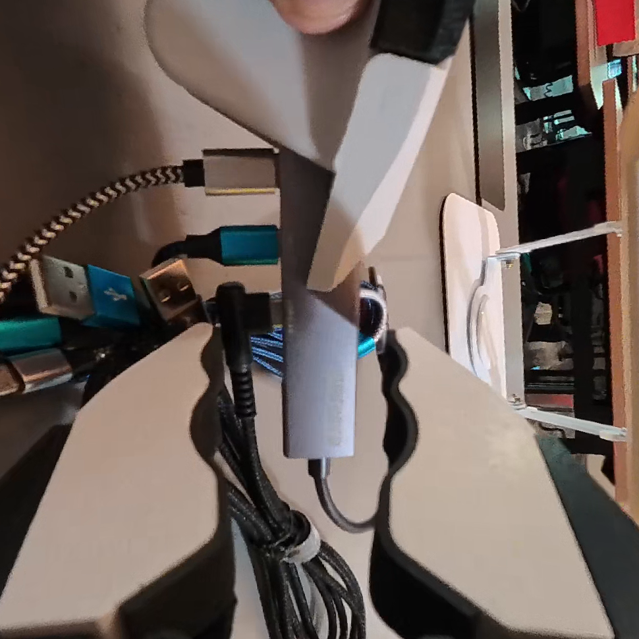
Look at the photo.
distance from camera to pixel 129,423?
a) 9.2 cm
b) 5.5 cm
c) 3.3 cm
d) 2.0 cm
a
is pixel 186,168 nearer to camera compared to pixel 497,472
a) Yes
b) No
b
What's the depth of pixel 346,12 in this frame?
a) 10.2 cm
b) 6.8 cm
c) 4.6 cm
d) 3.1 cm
a
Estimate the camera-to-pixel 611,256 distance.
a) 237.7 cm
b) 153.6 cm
b
